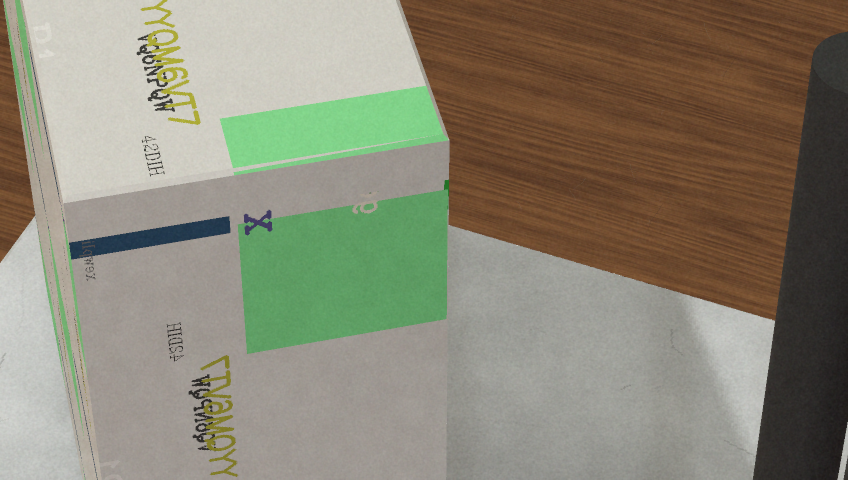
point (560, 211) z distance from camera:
175 centimetres
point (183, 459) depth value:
45 centimetres
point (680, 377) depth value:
63 centimetres
